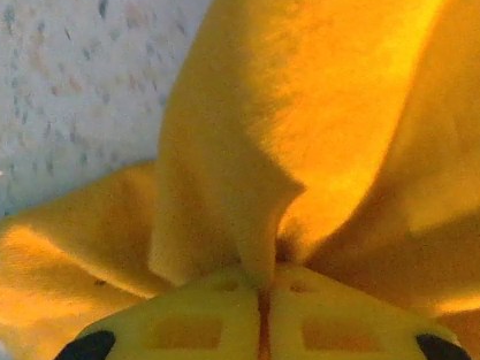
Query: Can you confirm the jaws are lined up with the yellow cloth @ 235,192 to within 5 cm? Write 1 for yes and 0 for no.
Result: 1
